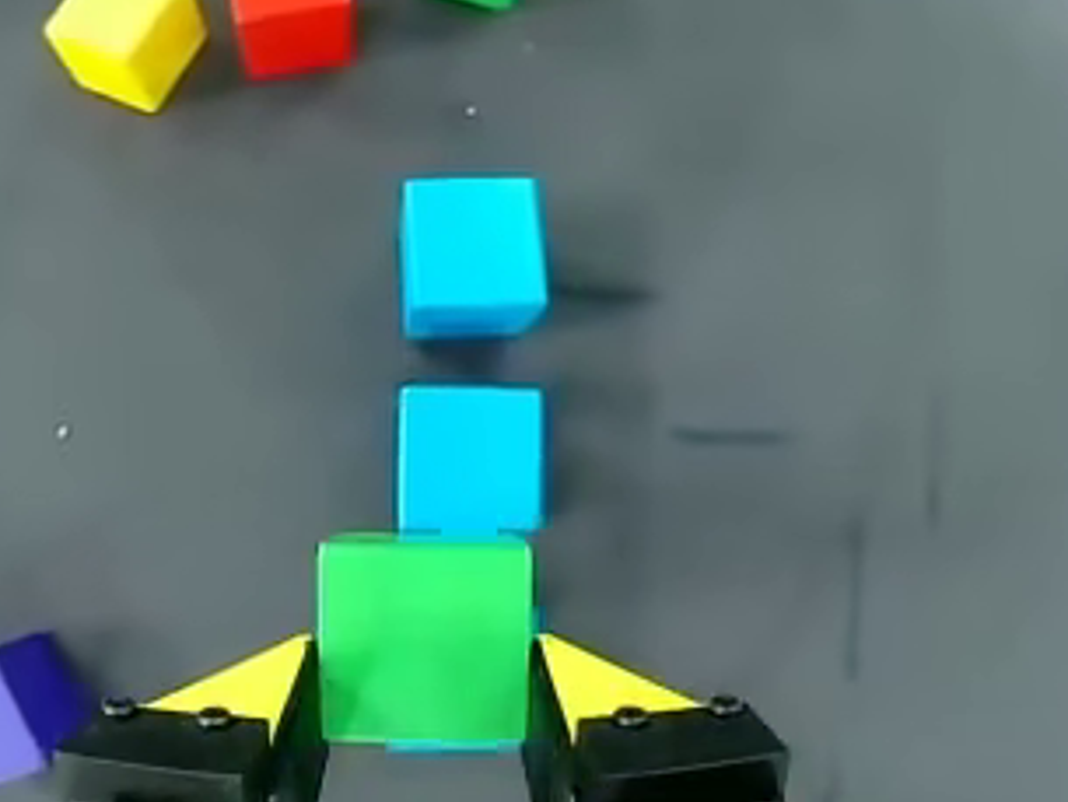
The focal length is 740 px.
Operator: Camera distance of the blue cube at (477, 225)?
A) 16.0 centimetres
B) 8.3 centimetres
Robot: A
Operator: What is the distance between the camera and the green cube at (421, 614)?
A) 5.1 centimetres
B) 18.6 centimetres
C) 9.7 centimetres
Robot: C
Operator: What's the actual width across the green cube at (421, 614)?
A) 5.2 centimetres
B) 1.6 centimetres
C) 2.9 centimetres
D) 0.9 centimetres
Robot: C
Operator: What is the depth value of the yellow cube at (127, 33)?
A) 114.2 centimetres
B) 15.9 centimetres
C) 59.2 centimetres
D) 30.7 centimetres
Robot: B
